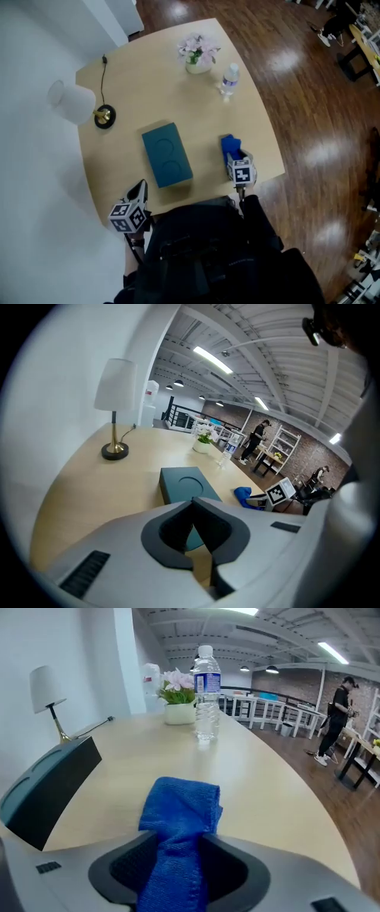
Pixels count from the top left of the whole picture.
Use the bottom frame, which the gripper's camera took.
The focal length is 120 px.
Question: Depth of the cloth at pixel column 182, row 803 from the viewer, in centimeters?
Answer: 10.8 cm

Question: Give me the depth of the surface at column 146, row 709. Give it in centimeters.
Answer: 159.1 cm

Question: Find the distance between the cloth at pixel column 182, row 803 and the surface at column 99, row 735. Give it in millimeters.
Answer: 571 mm

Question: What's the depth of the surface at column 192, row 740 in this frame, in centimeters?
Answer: 31.9 cm

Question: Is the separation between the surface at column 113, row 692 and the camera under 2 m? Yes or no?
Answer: yes

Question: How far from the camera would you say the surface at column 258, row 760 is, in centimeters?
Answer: 22.8 cm

